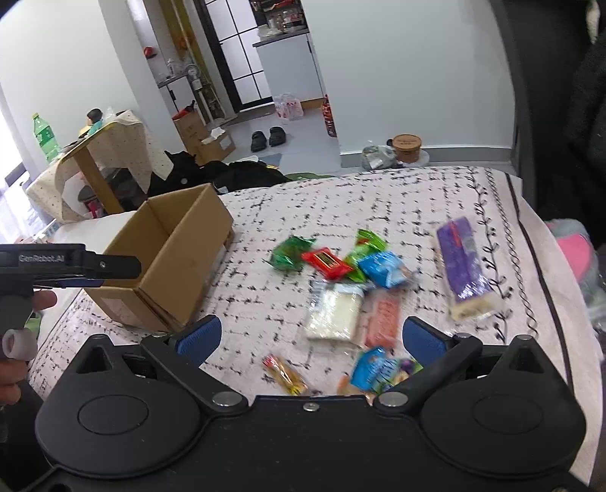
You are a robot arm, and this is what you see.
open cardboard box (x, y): x=177, y=257
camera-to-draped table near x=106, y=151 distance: 111.4 centimeters
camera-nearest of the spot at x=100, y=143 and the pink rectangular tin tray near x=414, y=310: pink rectangular tin tray not visible
